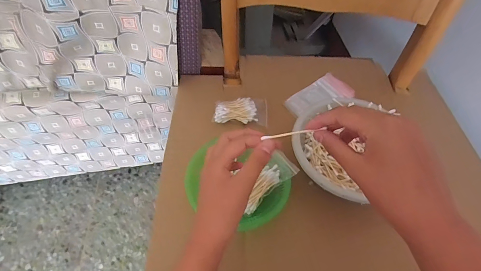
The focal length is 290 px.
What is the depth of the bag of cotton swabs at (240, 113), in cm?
56.3
